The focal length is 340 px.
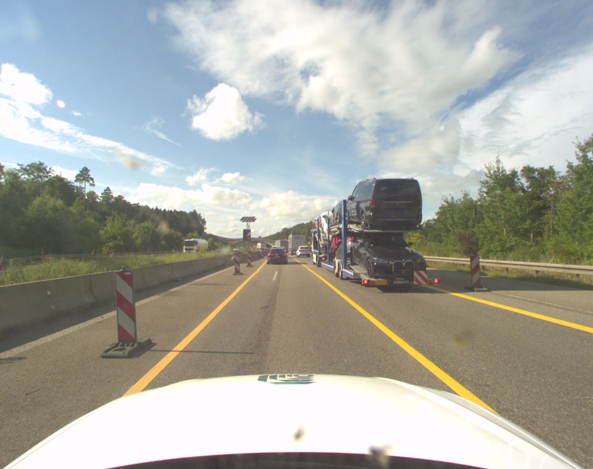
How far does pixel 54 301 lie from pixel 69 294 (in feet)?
2.11

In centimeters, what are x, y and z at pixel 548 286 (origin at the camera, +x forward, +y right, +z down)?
(1254, 890, 182)

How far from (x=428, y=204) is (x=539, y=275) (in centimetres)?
711

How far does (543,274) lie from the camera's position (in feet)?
47.6

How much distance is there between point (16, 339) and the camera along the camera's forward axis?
5609 millimetres

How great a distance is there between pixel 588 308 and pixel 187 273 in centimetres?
1618

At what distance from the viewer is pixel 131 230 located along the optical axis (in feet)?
193

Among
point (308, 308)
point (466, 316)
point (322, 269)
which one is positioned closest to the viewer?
point (466, 316)

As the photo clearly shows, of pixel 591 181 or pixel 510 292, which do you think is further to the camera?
pixel 591 181

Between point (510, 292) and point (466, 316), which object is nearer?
point (466, 316)

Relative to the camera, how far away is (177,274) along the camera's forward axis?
655 inches

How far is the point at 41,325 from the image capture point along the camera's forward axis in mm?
6848

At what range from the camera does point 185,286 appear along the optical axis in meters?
13.5

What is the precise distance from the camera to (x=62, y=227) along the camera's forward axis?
38054 mm

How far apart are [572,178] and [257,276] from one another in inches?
908

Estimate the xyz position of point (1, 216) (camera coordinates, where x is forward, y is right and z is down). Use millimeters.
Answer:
(50949, -45715, -2799)

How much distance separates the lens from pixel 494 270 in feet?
57.1

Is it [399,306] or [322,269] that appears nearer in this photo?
[399,306]

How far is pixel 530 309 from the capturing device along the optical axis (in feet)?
26.8

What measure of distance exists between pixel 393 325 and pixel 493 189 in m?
35.4

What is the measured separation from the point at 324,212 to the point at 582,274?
1562cm

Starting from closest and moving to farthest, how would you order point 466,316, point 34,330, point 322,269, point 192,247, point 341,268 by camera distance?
point 34,330
point 466,316
point 341,268
point 322,269
point 192,247

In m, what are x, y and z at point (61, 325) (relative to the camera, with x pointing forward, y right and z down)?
(6.52, -4.69, 1.79)
